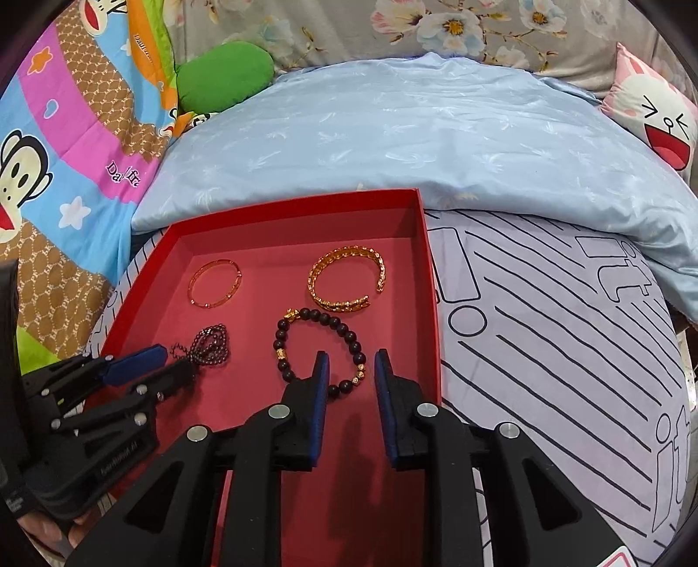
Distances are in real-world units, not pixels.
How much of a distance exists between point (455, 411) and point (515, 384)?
4.2 cm

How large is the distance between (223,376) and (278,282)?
0.086m

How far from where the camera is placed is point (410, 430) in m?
0.074

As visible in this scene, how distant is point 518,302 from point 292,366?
0.533 ft

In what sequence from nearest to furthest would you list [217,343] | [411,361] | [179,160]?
[411,361]
[217,343]
[179,160]

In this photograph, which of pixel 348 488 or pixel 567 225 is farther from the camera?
pixel 567 225

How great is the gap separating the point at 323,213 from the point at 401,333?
11.1cm

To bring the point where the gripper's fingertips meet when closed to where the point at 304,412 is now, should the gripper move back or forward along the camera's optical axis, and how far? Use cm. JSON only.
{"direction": "back", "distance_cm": 4.7}

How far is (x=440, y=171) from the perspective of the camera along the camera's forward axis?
218 mm

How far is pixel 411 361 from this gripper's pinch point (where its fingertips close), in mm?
46

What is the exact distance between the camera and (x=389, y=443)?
0.071 metres

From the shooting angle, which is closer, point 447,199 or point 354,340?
point 354,340

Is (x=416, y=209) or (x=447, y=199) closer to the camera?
(x=416, y=209)

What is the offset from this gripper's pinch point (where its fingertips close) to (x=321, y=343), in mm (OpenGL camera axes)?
(-20, 4, -47)

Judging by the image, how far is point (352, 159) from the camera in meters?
0.254

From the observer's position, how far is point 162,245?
0.706ft

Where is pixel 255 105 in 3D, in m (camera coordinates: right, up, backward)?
(-0.243, 0.480, -0.536)

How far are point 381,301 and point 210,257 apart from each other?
0.183 meters

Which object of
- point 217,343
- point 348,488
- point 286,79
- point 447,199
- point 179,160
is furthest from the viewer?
point 286,79

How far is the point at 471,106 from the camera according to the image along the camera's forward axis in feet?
1.088

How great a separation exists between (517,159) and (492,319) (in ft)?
0.616

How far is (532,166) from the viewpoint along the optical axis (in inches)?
8.40

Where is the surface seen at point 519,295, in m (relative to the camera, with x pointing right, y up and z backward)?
(0.122, -0.002, -0.168)

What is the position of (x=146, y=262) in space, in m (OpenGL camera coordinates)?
(-0.188, 0.029, -0.197)

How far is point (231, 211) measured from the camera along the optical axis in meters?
0.212

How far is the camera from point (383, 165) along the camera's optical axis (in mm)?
238

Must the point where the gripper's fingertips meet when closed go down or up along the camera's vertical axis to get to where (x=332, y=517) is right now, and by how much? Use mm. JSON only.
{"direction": "down", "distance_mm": 84}
